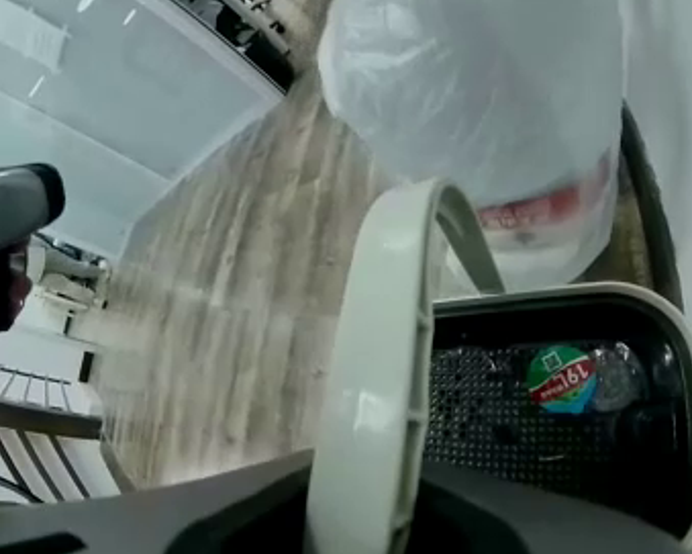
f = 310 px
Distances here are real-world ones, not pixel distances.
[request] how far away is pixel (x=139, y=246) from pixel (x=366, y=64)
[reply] 266 centimetres
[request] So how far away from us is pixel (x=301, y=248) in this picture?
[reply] 85 centimetres
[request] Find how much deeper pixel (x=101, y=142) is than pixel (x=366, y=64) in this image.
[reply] 156 centimetres
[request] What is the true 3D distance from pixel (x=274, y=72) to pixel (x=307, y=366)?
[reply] 141 centimetres
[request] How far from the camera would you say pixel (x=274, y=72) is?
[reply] 136 centimetres
